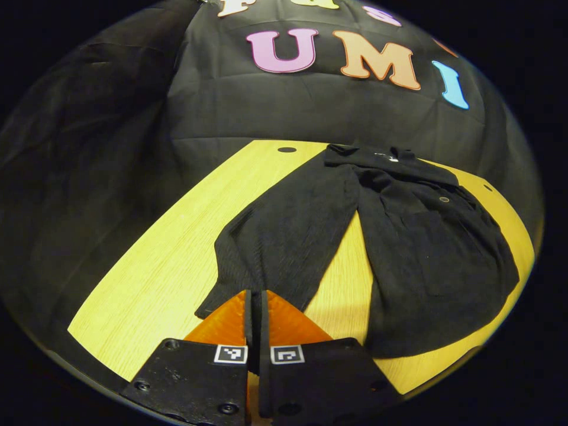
Prompt: depth of the spot at pixel (240,200)
Response: Approximately 26 cm

Prompt: If you stretched a string from the spot at pixel (359,192) straight to the spot at pixel (240,200), how long would it be?
Response: Approximately 18 cm

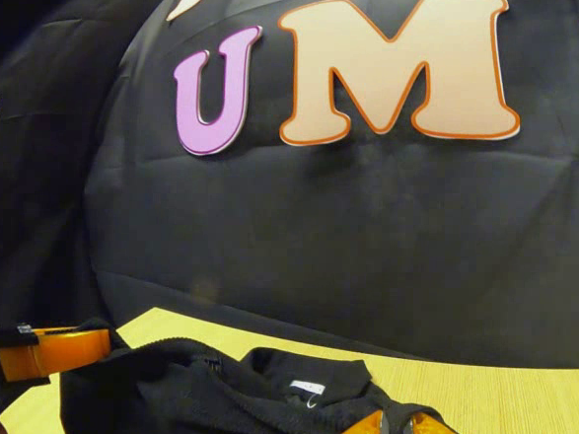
Prompt: depth of the spot at pixel (274,191)
Response: Approximately 52 cm

Prompt: If you stretched a string from the spot at pixel (468,271) straight to the spot at pixel (274,191), how long would it be?
Response: Approximately 32 cm

